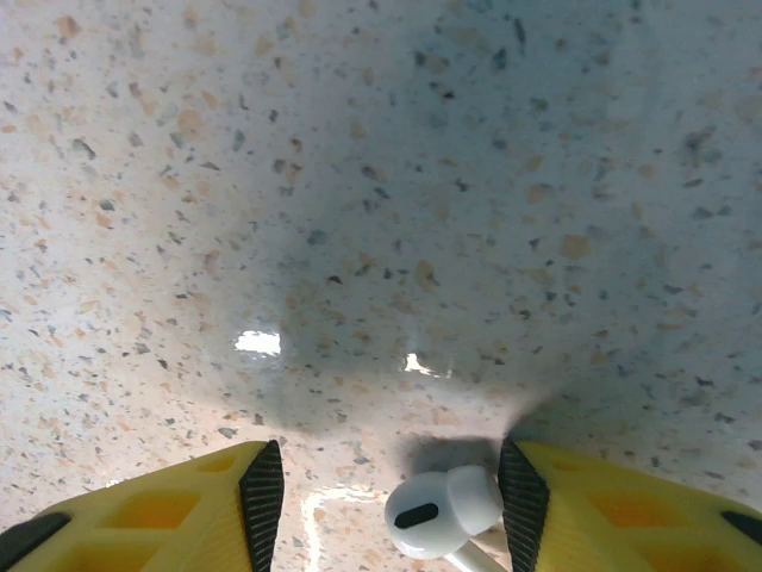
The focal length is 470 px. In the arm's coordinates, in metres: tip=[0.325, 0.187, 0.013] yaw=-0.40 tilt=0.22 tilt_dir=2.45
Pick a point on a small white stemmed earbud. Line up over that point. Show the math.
Small white stemmed earbud: at (437, 509)
Spot straight below the gripper: (394, 448)
Gap right in the picture ~ 0.010 m
Gap up in the picture ~ -0.003 m
Picture right, in the arm's axes = (cos(yaw), sin(yaw)) = (cos(-0.40), sin(-0.40)) = (0.921, -0.389)
Picture up, in the arm's axes = (-sin(yaw), cos(yaw)) = (0.389, 0.921)
Move = gap right * picture right + gap up * picture up = 0.010 * (0.921, -0.389) + (-0.003) * (0.389, 0.921) = (0.008, -0.007) m
Target = tip + move = (0.325, 0.187) + (0.008, -0.007) = (0.333, 0.180) m
Distance to move = sqrt(0.008**2 + (-0.007)**2) = 0.011 m
Lined up to begin with (within 0.02 m)? 0.011 < 0.02, so yes
